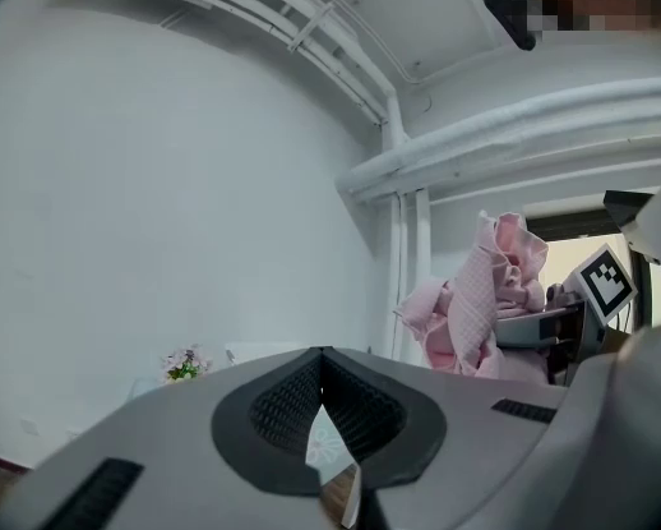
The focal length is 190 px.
- Verify: point (192, 174) has smaller depth from the camera than point (431, 259). (yes/no)
= Yes.
- Estimate how far from the lens point (248, 210) is. Give it in mm. Digits only.
= 717
- distance camera point (148, 265)
Give it in mm. Digits only.
= 480
- Estimate the camera's range to point (176, 120). Give it in mm. Digits only.
= 492
- How far back from the lens is point (434, 211)? Give it in mm. Digits only.
= 1167
